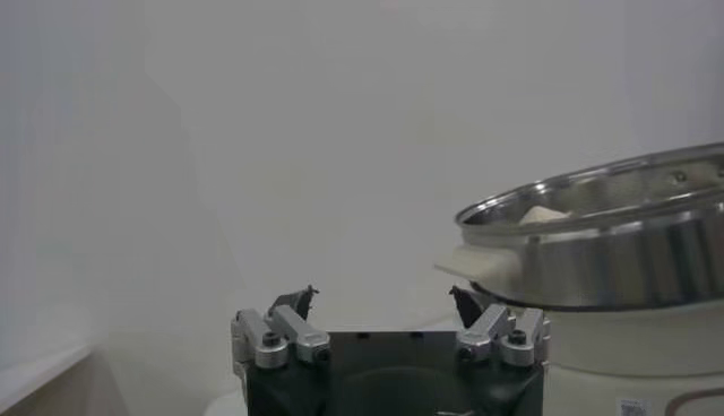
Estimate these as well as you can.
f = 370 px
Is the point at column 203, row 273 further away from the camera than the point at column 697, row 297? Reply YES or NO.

YES.

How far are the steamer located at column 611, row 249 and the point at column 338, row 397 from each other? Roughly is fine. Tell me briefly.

Approximately 0.23 m.

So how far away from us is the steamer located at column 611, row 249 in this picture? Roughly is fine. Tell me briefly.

Around 0.26 m.

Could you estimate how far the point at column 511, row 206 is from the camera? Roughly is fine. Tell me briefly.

Maybe 0.47 m.

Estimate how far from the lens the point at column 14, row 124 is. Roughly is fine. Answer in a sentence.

Its depth is about 0.62 m.

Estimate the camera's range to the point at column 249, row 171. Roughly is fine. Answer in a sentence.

The point at column 249, row 171 sits about 0.66 m away.

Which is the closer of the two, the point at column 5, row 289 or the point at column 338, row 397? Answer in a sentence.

That's the point at column 338, row 397.

